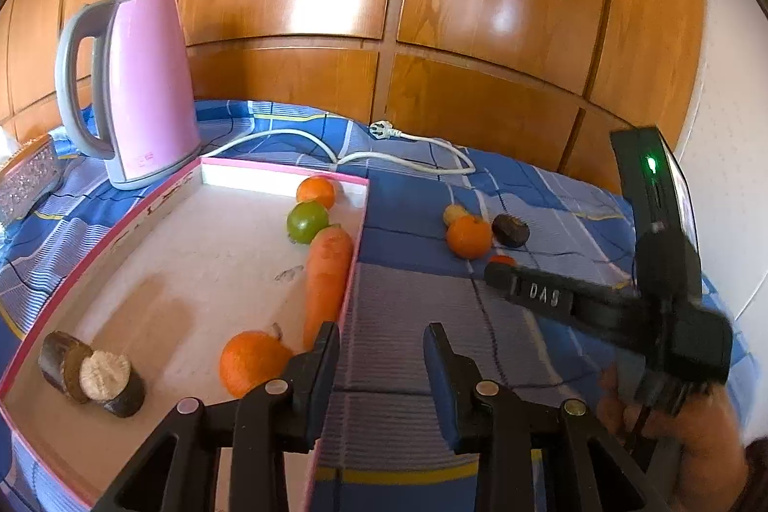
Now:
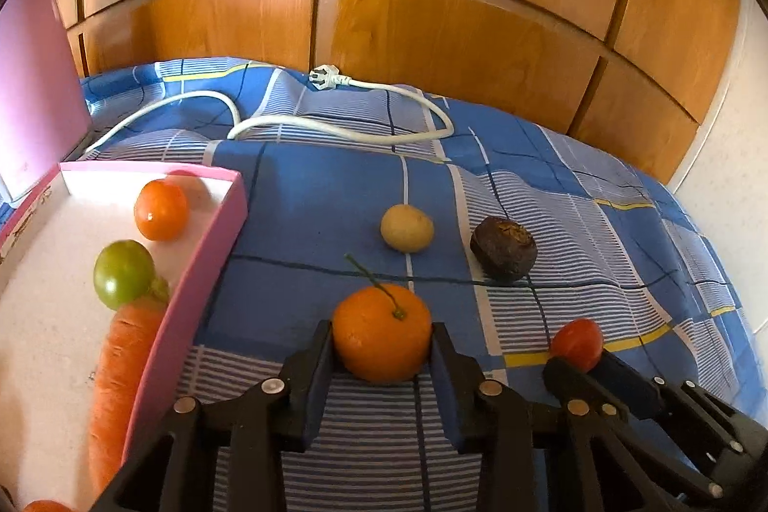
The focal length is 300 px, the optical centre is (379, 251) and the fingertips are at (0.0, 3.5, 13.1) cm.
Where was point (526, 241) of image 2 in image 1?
[522, 224]
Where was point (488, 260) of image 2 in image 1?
[501, 232]
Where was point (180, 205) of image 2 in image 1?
[333, 192]
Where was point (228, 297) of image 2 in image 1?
[367, 243]
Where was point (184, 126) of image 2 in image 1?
[298, 151]
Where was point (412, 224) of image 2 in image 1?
[461, 212]
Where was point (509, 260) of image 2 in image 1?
[513, 231]
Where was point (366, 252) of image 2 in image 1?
[437, 227]
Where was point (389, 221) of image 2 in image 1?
[448, 211]
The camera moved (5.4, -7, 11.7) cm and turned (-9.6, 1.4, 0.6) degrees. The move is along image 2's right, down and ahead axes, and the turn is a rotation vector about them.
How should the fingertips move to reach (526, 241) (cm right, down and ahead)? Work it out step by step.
Same point in image 1: (522, 224)
Lens distortion: small
Without the rotation = (522, 224) rotated by (9.6, -1.4, -0.6) degrees = (517, 171)
Disparity in y = 171 - 241 = -70 px
Pixels from centre = 171 - 251 = -80 px
Depth = (focal length × move down - pixels from centre × move ahead) / disparity = (300 × (-7) - (-80) × 11.7) / (-70) = (-2100 - (-936)) / (-70) = -1164 / (-70) = 16.6 cm
Right of the camera ≈ 8.9 cm
Down from the camera ≈ -0.6 cm
From the fingertips = (right, down, depth) - fingertips = (8.9, -0.6, 16.6) - (0.0, 3.5, 13.1) = (8.9, -4.1, 3.5) cm
If I closed now, would that point be between the fingertips? no
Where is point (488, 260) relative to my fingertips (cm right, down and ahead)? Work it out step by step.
Same point in image 1: (501, 232)
Lens distortion: small
Without the rotation = (501, 232) rotated by (9.6, -1.4, -0.6) degrees = (495, 180)
Disparity in y = 180 - 260 = -80 px
Pixels from centre = 180 - 251 = -71 px
Depth = (focal length × move down - pixels from centre × move ahead) / disparity = (300 × (-7) - (-71) × 11.7) / (-80) = (-2100 - (-830.7)) / (-80) = -1269.3 / (-80) = 15.9 cm
Right of the camera ≈ 6.0 cm
Down from the camera ≈ 0.5 cm
From the fingertips = (right, down, depth) - fingertips = (6.0, 0.5, 15.9) - (0.0, 3.5, 13.1) = (6.0, -3.0, 2.8) cm
If I closed now, would that point be between the fingertips? no
